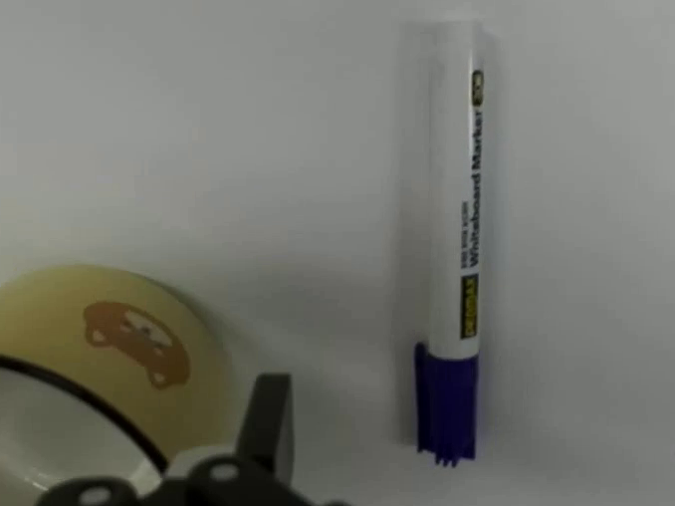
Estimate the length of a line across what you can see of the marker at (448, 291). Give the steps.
Physical size ≈ 13.2 cm
Edges: (442, 463), (460, 21)
Size in pixels = √((460 − 442)² + (463 − 21)²) = 442 px
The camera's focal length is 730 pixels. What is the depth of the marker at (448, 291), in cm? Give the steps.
Distance = focal length × physical size / size in pixels = 730 × 13.2 / 442 = 21.8 cm
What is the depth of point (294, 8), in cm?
19.9
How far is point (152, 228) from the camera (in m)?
0.218
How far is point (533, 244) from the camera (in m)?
0.223
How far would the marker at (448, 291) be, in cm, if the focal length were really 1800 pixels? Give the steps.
Distance = focal length × physical size / size in pixels = 1800 × 13.2 / 442 = 53.8 cm
